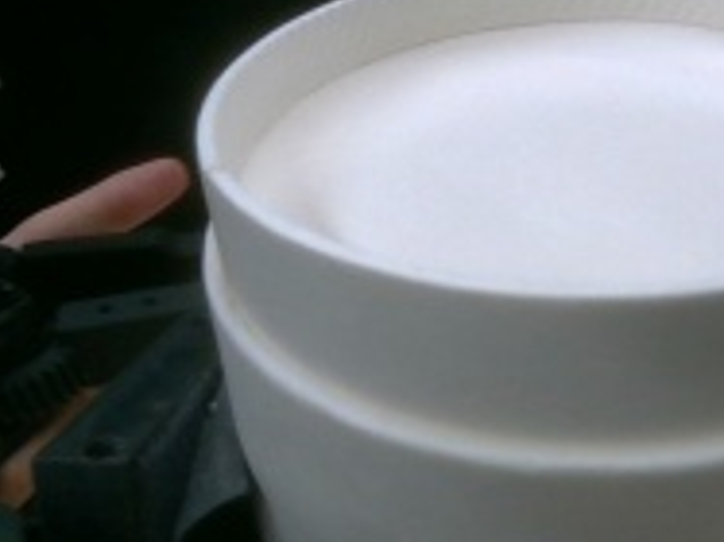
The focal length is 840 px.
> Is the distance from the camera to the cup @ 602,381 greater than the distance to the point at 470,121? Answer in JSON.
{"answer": false}
